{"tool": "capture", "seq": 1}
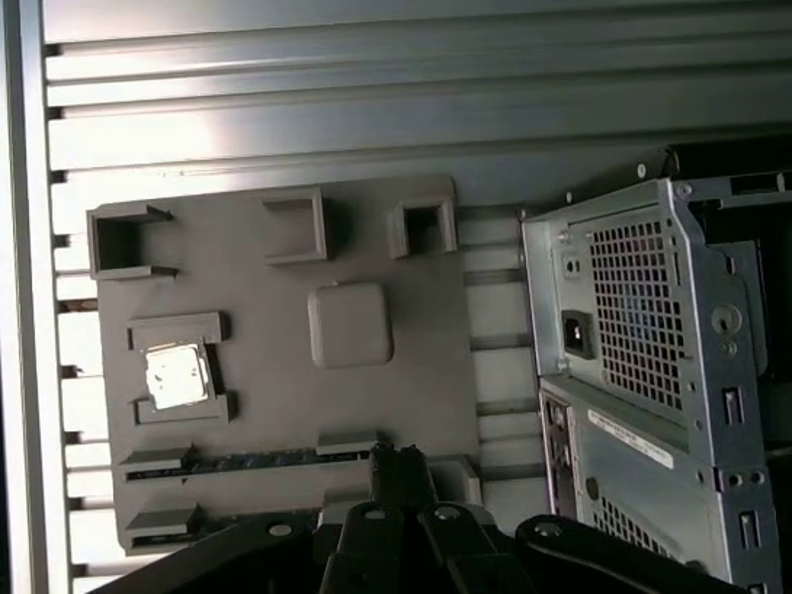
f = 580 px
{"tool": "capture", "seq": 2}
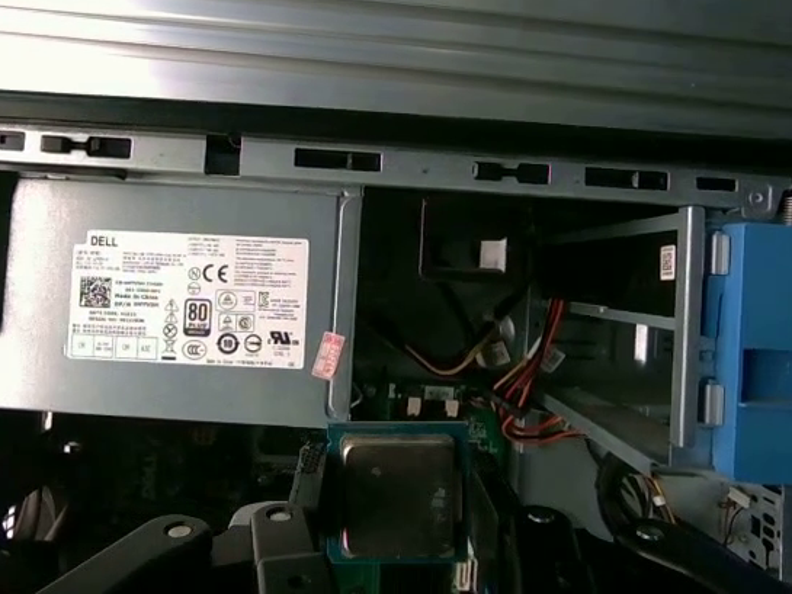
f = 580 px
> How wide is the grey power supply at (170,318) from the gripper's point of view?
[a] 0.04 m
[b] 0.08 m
[b]
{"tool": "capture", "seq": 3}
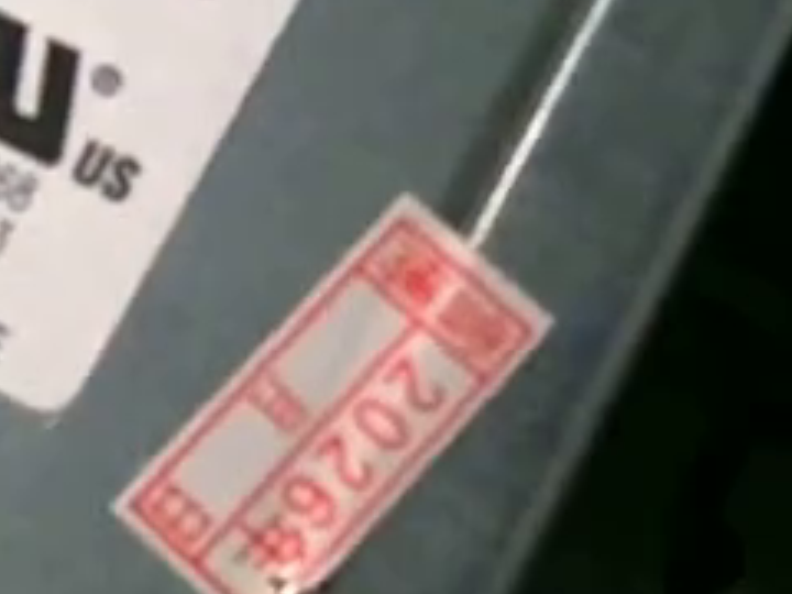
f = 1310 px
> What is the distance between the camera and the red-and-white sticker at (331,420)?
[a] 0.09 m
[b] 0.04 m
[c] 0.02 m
[b]
